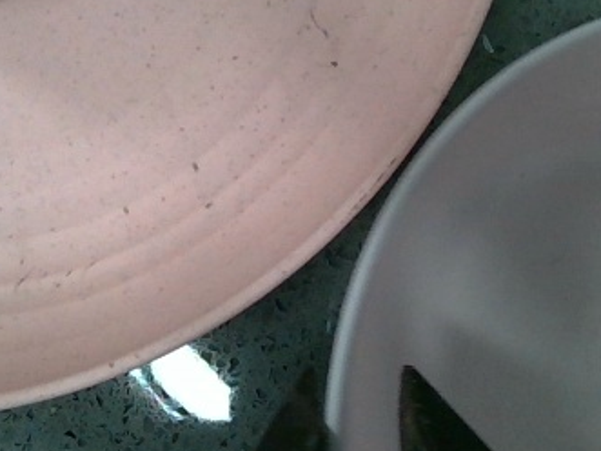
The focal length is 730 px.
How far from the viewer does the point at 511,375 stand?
0.477 ft

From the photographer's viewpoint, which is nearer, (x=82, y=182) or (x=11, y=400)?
(x=11, y=400)

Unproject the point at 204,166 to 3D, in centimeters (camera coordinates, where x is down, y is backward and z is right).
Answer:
(-1.2, -14.9, -2.0)

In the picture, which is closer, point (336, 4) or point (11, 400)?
point (11, 400)

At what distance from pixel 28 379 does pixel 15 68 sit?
0.230ft

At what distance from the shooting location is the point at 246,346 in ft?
0.488

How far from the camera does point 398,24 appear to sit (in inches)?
5.51

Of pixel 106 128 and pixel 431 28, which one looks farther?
pixel 106 128

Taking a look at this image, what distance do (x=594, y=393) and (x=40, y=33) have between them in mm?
137

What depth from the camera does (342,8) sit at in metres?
0.150

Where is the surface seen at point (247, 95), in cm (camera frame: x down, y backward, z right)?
(-2.7, -15.1, -1.1)

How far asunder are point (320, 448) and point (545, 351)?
0.076 metres

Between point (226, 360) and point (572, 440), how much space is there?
7.1 centimetres

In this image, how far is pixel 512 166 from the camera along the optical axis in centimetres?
13.7

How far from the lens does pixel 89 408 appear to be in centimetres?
14.8

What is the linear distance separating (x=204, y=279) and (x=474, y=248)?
5.3cm

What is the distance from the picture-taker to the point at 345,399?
9.1 centimetres

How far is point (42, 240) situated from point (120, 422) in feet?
0.133

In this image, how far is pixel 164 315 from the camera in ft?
0.416

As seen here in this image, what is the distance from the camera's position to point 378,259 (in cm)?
9.8

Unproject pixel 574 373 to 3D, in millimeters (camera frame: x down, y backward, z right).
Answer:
(30, -146, 55)
